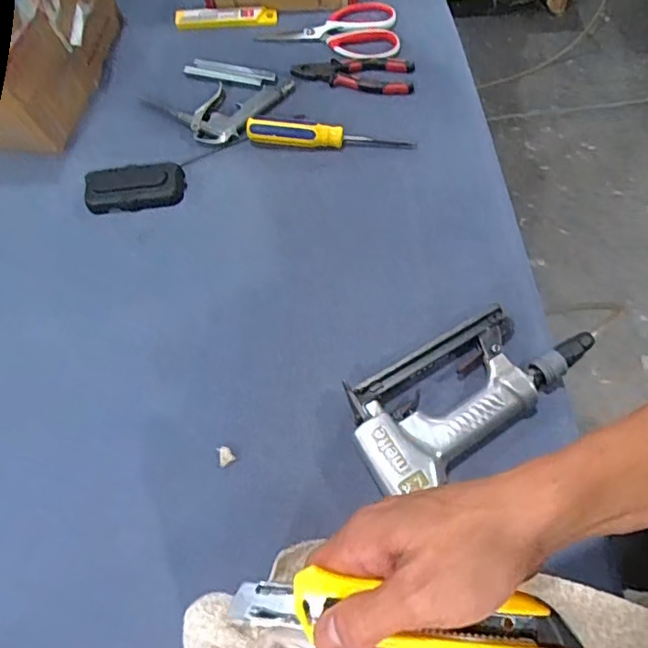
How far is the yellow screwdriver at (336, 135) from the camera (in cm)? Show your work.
Opposite edges: (244, 133), (411, 142)
True size parallel to the image plane ~ 19.6 cm
Size in pixels = sqrt((411 - 244)**2 + (142 - 133)**2) = 167 px
Focal length ~ 550 px
Depth = focal length * true size / size in pixels = 550 * 19.6 / 167 = 64.6 cm
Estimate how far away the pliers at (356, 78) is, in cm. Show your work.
Opposite edges: (290, 72), (413, 72)
True size parallel to the image plane ~ 15.6 cm
Size in pixels = 413 - 290 = 123 px
Depth = focal length * true size / size in pixels = 550 * 15.6 / 123 = 69.8 cm
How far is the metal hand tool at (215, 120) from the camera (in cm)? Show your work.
Opposite edges: (147, 108), (291, 80)
True size parallel to the image plane ~ 17.9 cm
Size in pixels = sqrt((291 - 147)**2 + (108 - 80)**2) = 147 px
Depth = focal length * true size / size in pixels = 550 * 17.9 / 147 = 67.0 cm
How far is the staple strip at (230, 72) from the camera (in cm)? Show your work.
Opposite edges: (185, 65), (276, 82)
True size parallel to the image plane ~ 11.9 cm
Size in pixels = sqrt((276 - 185)**2 + (82 - 65)**2) = 93 px
Depth = focal length * true size / size in pixels = 550 * 11.9 / 93 = 70.4 cm
